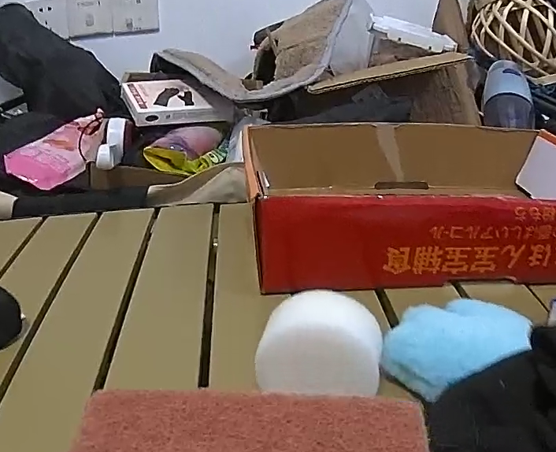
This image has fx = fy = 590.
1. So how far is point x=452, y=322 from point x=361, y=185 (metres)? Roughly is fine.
About 0.33 m apart.
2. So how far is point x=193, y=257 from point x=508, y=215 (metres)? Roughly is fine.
About 0.25 m apart.
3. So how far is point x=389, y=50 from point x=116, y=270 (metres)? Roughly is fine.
About 0.51 m apart.
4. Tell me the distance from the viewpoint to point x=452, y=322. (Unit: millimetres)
305 mm, roughly.
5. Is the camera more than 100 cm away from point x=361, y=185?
no
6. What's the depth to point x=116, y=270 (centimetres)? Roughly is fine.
That's 46 cm.
